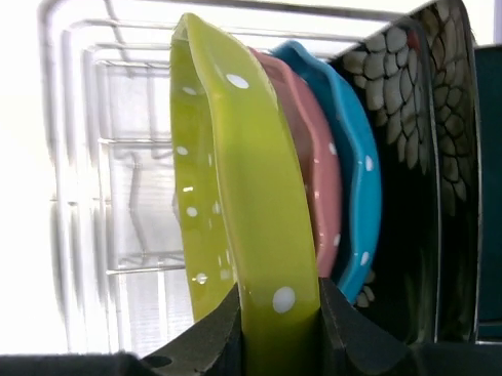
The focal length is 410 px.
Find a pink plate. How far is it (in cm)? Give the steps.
Pixel: (308, 150)
Edge pixels: (282, 61), (337, 245)
Apparent size = √((337 − 282)² + (245 − 61)²) = 192 px
Physical size ≈ 10.0 cm
Depth = focal length × physical size ÷ apparent size = 410 × 10.0 ÷ 192 = 21.4 cm
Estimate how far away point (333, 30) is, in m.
0.393
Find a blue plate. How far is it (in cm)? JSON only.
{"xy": [349, 178], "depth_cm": 19.9}
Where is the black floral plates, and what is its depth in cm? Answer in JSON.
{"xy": [416, 170], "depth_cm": 21.4}
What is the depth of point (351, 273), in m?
0.205
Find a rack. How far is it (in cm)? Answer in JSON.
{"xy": [108, 178], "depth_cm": 34.7}
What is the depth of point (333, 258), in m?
0.206
